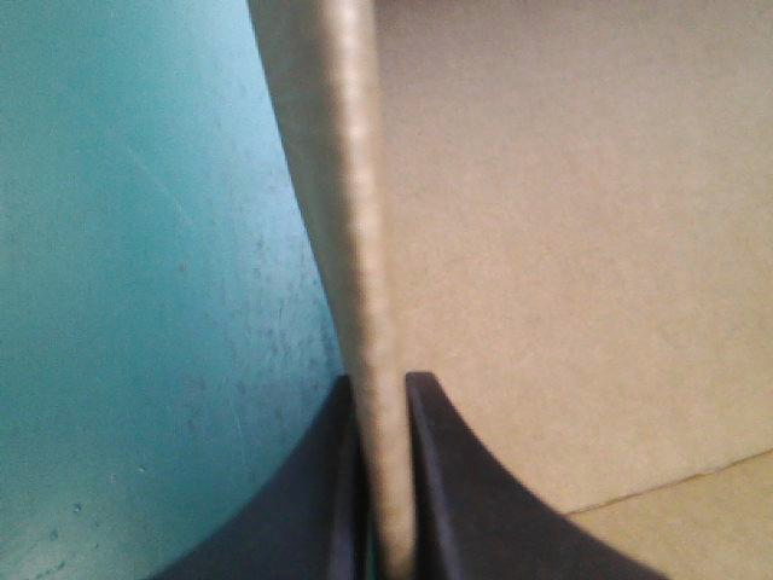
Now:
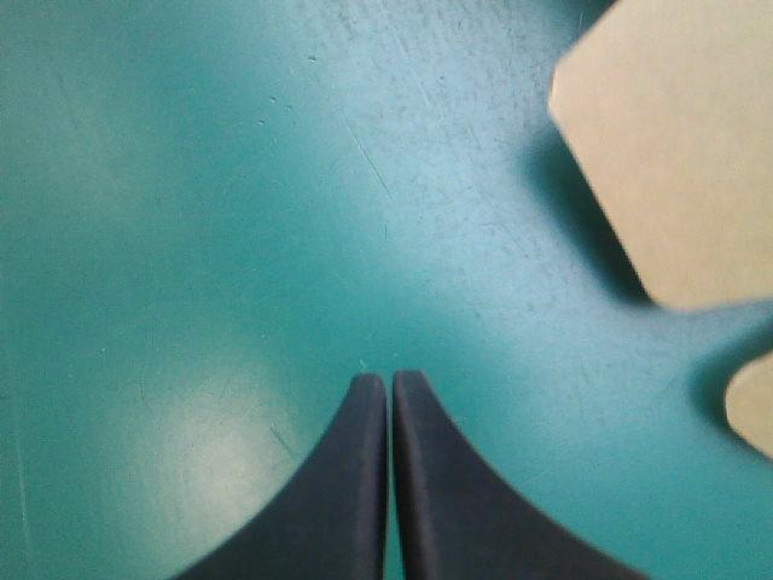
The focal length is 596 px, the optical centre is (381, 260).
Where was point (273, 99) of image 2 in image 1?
[66, 512]
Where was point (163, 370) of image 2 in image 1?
out of view
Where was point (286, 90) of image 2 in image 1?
[86, 503]
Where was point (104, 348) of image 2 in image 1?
out of view
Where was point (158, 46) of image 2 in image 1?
out of view
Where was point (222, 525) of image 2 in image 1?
out of view
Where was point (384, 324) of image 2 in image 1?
out of view
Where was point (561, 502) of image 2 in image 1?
out of view
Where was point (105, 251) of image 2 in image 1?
out of view
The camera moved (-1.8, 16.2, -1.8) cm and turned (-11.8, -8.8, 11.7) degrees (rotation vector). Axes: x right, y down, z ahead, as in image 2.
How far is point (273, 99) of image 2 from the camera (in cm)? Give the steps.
Same point in image 1: (66, 512)
Lens distortion: small
With the camera's turn undone = (66, 512) rotated by (11.8, 8.8, -11.7) degrees = (229, 409)
Shift in y = 409 - 99 = 310 px
Pixels from centre = 409 - 260 = 149 px
Depth = (focal length · move down - pixels from centre · move ahead) / shift = (596 · 16.2 - 149 · (-1.8)) / 310 = (9655.2 - (-268.2)) / 310 = 9923.4 / 310 = 32.0 cm
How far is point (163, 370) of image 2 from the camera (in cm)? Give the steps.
Same point in image 1: out of view, so can't triangulate
Depth by eye ≈ 31.8 cm
